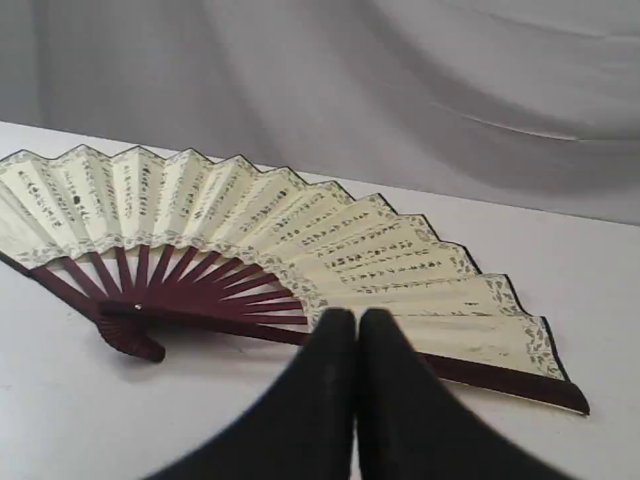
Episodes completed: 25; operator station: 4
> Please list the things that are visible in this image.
Visible are a folding fan, a white surface, a pale grey backdrop and dark gripper fingers.
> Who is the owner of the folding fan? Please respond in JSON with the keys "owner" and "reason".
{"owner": null, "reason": "The photo does not show who owns the fan."}
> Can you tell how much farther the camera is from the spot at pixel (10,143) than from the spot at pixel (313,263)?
approximately 141 mm
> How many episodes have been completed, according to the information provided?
A total of 25 episodes have been completed.
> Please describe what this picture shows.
The picture shows an open folding fan with cream-coloured, patterned leaves and dark reddish-brown ribs on a white surface, with a pale grey backdrop behind it and dark gripper fingers at the bottom edge.
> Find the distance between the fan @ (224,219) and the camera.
approximately 554 mm
